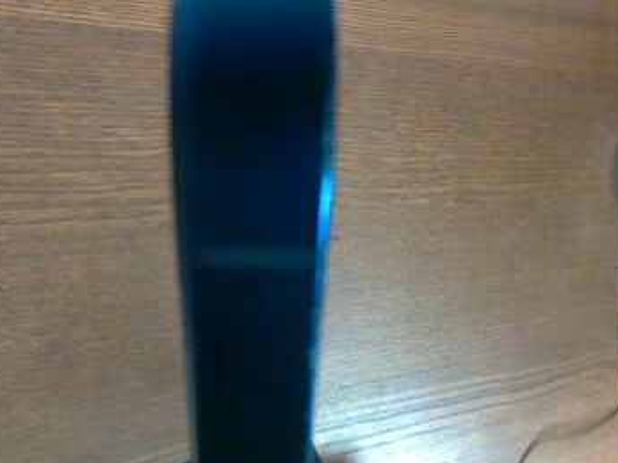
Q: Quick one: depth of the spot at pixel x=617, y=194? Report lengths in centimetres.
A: 54.3 cm, roughly.
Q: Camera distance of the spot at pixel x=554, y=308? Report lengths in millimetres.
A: Roughly 505 mm.
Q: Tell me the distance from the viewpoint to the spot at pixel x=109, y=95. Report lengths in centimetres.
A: I'd estimate 30.4 cm.
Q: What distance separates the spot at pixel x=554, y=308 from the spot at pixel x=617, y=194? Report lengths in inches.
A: I'd say 5.0 in.
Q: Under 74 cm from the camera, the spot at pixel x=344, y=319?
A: yes
